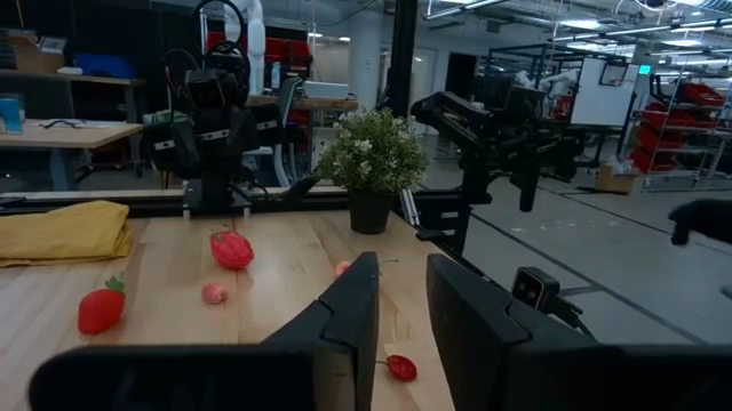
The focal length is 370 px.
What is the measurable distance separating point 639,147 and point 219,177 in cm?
607.2

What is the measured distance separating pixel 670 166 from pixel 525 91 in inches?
230.45

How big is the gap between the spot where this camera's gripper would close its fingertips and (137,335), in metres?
0.38

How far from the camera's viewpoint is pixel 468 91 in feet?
17.85

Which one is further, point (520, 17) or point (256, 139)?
point (520, 17)

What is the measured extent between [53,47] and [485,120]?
14.831 ft

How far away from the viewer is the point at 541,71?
210.22 inches

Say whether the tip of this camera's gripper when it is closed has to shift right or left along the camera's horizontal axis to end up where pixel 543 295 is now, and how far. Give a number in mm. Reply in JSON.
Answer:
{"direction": "right", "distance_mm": 198}

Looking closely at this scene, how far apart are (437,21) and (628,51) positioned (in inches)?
108.37

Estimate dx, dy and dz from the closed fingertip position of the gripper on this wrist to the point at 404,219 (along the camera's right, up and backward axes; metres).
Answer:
(0.065, -0.003, -0.678)

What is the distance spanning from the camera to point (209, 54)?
0.56 m

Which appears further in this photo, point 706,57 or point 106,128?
point 706,57

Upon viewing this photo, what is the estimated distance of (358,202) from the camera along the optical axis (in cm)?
66.4

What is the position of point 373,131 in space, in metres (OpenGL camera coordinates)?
(0.008, 0.127, -0.610)

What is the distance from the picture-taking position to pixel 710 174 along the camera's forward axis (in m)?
5.27

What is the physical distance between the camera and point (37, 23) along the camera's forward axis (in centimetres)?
359.0

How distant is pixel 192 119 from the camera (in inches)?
20.42

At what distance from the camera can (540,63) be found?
5.31 metres

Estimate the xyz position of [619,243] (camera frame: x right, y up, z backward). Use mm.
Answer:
(2283, -316, -3342)

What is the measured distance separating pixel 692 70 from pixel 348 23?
15.447ft

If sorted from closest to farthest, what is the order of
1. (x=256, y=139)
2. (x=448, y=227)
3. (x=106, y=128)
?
(x=256, y=139) < (x=448, y=227) < (x=106, y=128)

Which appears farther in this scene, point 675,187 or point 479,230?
point 675,187

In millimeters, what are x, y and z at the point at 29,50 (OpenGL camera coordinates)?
(-3144, 1470, -3401)

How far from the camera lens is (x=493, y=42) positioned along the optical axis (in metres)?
5.45

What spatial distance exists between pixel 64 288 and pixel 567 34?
6.44m

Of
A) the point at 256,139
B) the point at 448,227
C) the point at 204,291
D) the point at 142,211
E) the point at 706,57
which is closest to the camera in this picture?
the point at 204,291

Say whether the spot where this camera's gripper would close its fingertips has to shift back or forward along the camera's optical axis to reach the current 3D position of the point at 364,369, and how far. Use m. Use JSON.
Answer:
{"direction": "back", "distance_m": 0.038}
